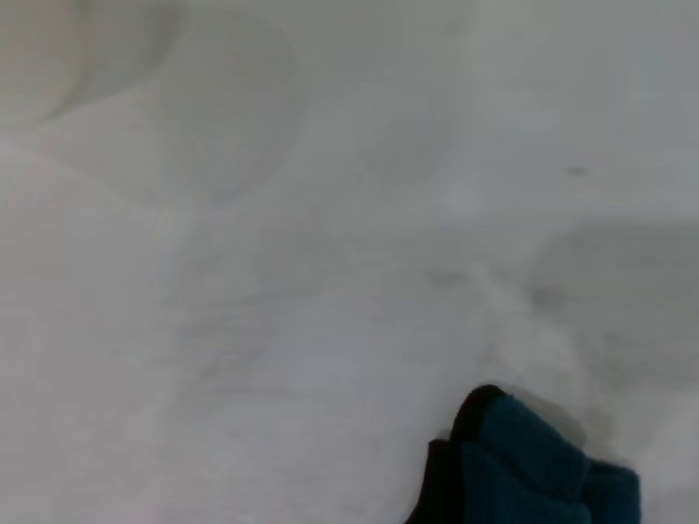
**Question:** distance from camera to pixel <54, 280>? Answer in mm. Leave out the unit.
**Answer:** 235

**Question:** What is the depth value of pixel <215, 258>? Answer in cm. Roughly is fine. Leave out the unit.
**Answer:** 23

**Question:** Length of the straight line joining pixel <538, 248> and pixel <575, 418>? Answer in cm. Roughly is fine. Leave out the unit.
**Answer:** 6

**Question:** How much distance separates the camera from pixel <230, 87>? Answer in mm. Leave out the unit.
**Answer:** 232

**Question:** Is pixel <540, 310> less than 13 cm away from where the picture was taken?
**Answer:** No.

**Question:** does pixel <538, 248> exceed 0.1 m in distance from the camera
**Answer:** Yes.

